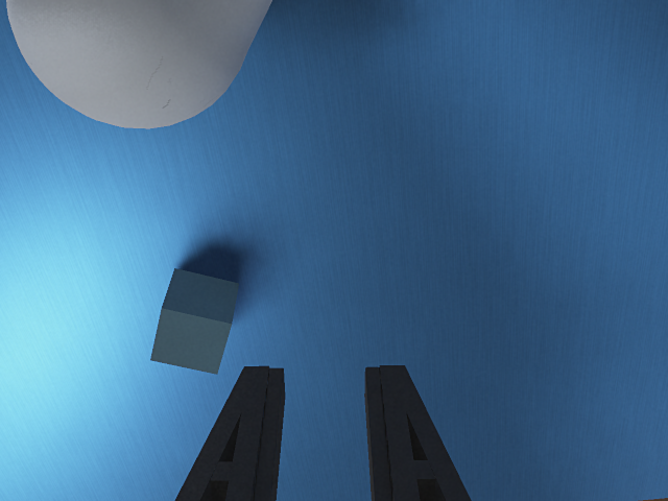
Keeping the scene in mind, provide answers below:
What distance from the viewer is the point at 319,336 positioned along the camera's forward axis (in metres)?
0.242

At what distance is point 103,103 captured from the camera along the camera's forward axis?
14.2 cm

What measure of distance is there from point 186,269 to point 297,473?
113mm

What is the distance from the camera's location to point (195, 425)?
0.870 ft

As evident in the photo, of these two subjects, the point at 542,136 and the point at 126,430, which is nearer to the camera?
the point at 542,136

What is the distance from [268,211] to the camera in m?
0.213

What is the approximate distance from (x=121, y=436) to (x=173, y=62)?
7.24 inches

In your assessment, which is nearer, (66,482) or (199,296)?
(199,296)

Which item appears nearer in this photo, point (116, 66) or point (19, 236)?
point (116, 66)

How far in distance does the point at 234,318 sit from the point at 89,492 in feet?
0.390

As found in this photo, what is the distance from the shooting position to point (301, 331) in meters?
0.240

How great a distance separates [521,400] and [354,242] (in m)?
0.102

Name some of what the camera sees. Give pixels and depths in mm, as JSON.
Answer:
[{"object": "block", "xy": [194, 321], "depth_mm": 208}]

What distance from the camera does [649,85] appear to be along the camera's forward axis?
19.4cm

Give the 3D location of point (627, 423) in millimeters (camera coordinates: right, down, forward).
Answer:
(122, 72, 270)

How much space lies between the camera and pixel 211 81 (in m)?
0.147

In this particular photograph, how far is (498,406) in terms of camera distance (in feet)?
0.865

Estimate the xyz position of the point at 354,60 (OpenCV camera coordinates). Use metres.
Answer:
(0.006, -0.055, 0.188)
